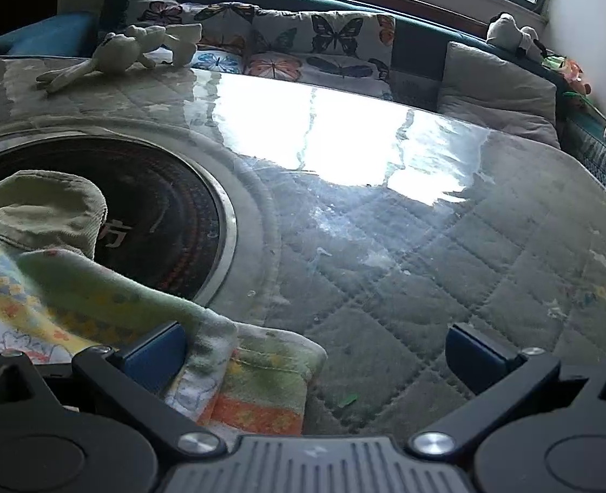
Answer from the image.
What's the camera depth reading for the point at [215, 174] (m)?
0.284
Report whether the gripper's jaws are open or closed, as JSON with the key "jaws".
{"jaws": "open"}
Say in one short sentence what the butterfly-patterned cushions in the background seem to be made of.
They seem to be made of fabric.
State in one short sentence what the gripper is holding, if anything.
The gripper isn't gripping anything, though its left finger is right up against a colourful patterned cloth.
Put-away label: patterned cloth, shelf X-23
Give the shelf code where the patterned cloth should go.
Shelf X-23
